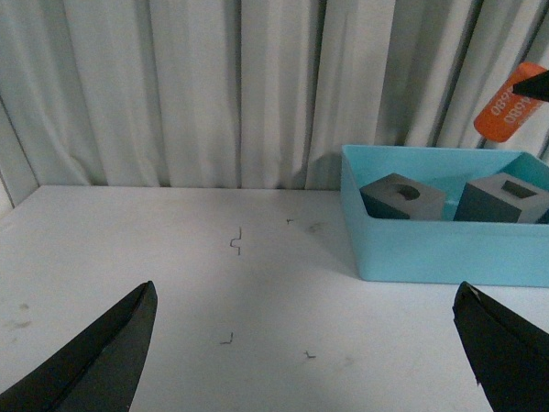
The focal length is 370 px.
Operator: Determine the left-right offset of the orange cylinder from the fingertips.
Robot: Right: 235 millimetres.
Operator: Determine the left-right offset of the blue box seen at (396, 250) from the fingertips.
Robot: Right: 152 millimetres.
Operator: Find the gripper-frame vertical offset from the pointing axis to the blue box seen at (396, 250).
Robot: Down: 196 millimetres.
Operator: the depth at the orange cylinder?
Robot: 363 millimetres.
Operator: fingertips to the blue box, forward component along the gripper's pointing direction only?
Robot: 283 millimetres.
